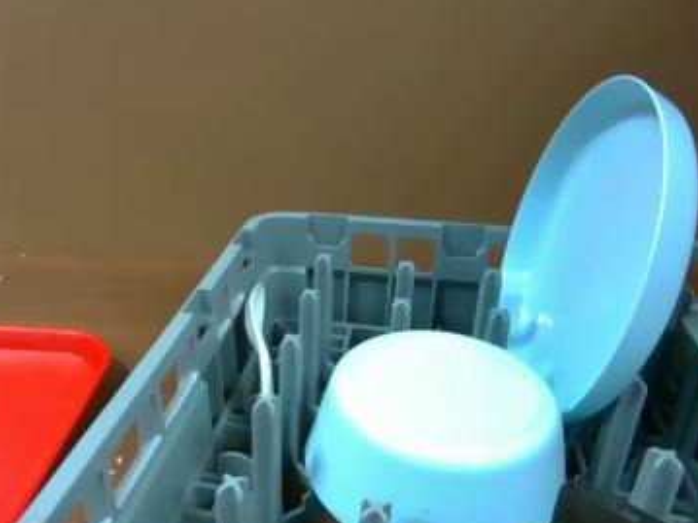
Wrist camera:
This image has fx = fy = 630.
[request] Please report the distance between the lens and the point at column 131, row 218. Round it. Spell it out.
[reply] Sixty-one centimetres
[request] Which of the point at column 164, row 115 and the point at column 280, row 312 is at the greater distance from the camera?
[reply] The point at column 164, row 115
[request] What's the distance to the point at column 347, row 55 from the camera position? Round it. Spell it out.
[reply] Fifty-six centimetres
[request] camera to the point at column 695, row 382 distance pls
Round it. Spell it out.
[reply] Thirty-four centimetres
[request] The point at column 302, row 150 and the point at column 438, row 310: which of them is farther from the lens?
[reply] The point at column 302, row 150
